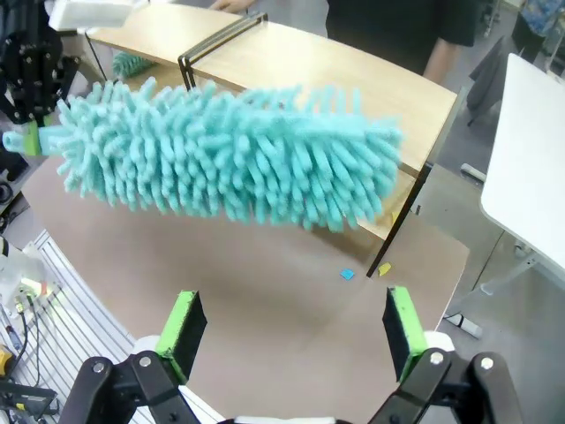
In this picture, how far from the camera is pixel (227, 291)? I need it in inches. 24.9 inches
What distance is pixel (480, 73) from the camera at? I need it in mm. 1871 millimetres
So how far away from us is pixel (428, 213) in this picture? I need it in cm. 170.7 centimetres
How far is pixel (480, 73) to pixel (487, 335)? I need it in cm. 180.4 centimetres
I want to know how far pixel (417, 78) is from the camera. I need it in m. 0.438 metres
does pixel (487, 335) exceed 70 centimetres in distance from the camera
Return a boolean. True
